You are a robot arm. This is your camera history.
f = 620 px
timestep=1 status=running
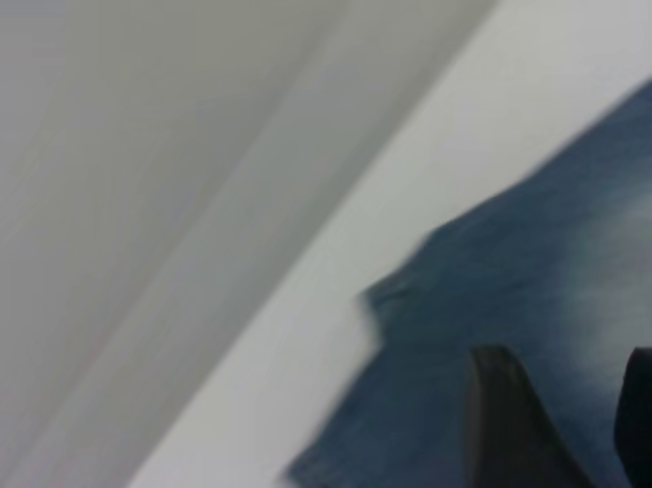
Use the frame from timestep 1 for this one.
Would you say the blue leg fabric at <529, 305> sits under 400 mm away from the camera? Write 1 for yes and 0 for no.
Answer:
1
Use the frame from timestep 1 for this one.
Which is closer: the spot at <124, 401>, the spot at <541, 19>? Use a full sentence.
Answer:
Looking at the spot at <124, 401> and the spot at <541, 19>, the camera sits closer to the spot at <541, 19>.
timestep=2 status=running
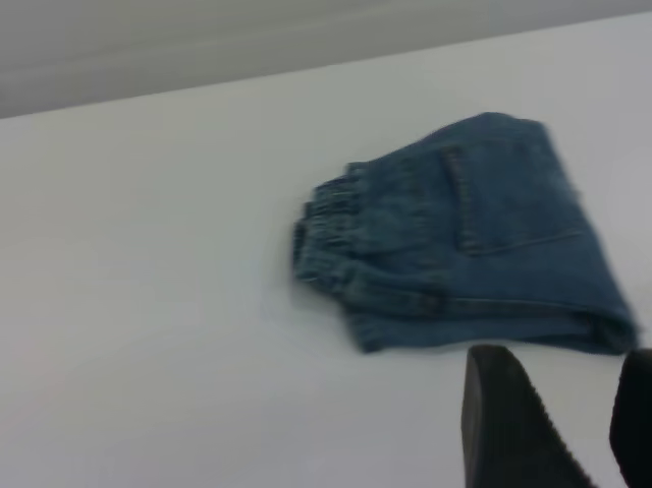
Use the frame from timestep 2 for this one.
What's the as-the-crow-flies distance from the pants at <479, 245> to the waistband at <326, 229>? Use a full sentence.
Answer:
A straight line from the pants at <479, 245> to the waistband at <326, 229> would be 137 mm long.
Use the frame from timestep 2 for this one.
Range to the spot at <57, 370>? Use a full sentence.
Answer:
The distance from the camera to the spot at <57, 370> is 510 mm.
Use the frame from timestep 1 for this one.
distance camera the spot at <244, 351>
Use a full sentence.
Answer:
Measured from the camera, the spot at <244, 351> is 326 mm away.
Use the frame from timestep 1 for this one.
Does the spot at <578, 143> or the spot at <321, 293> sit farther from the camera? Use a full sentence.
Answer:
Of the spot at <578, 143> and the spot at <321, 293>, the one with the larger depth is the spot at <321, 293>.
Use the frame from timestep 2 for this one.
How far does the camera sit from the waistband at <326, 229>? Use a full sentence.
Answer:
The camera's distance to the waistband at <326, 229> comes out to 561 mm.
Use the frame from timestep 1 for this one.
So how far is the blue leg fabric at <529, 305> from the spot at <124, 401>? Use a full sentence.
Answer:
The blue leg fabric at <529, 305> and the spot at <124, 401> sit about 237 mm from each other.
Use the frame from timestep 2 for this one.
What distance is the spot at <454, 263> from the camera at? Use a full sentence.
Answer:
The estimated depth of the spot at <454, 263> from the camera is 544 mm.
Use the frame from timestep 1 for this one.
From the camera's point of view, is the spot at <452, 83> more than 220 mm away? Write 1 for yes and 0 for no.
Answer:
1
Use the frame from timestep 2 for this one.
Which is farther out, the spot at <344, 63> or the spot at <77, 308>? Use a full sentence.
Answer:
As for the spot at <344, 63> and the spot at <77, 308>, the farther away is the spot at <344, 63>.
